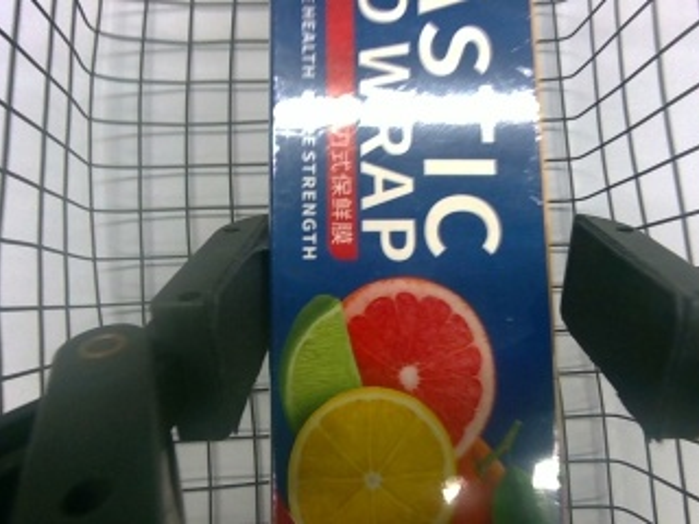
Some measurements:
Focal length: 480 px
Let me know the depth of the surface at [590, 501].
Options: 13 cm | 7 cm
13 cm
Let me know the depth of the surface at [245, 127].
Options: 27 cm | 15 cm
15 cm
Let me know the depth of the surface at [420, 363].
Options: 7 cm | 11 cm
7 cm
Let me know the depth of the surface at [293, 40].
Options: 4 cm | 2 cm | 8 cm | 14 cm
8 cm
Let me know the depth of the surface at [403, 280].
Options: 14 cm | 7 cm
7 cm
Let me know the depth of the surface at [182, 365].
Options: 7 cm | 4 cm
7 cm
